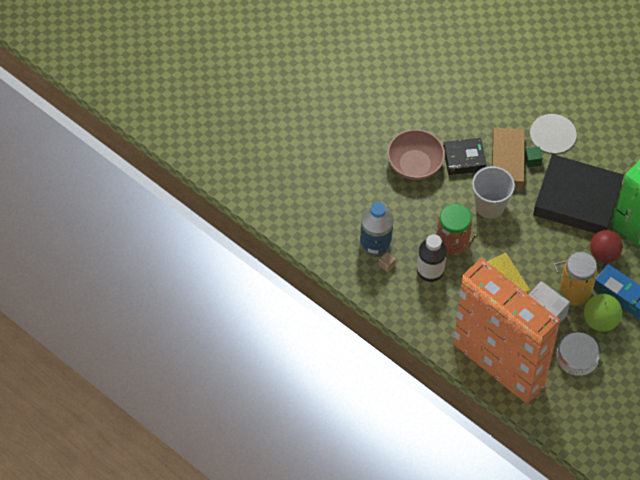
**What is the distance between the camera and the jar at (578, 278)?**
4.34 meters.

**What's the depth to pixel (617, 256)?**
4.45 meters.

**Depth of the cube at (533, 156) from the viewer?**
4.58 meters.

